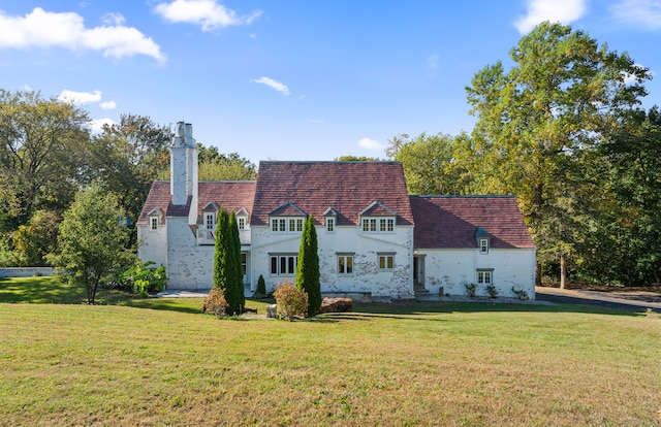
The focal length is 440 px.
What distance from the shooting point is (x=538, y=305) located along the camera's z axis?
26.1 m

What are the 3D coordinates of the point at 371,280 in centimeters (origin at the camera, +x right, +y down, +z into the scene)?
(255, 417, 2772)

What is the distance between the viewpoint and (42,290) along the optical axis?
26.6 m

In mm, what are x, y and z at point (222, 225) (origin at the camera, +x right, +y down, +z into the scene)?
(-5120, 563, 21000)

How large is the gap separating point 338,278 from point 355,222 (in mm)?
3725

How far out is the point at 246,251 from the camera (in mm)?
29766

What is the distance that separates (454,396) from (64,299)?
23005 mm

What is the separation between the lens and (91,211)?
73.5 feet

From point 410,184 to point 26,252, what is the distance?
37.0 metres

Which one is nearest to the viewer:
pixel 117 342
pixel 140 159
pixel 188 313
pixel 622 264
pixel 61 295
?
pixel 117 342

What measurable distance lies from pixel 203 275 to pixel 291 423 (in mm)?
22899

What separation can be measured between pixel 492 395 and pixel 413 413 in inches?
74.7

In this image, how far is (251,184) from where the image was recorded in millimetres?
32656

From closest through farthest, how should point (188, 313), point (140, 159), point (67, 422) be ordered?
1. point (67, 422)
2. point (188, 313)
3. point (140, 159)

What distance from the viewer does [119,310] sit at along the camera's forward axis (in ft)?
58.1

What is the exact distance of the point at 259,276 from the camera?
27.1m

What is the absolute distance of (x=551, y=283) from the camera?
4072cm

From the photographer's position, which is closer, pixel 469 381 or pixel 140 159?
pixel 469 381

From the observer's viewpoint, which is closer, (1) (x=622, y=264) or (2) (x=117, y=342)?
(2) (x=117, y=342)

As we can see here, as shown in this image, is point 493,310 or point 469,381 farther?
point 493,310

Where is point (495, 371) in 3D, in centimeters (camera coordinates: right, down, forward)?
(386, 372, 1038)

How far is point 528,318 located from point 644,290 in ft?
79.8

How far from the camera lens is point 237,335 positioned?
13445mm
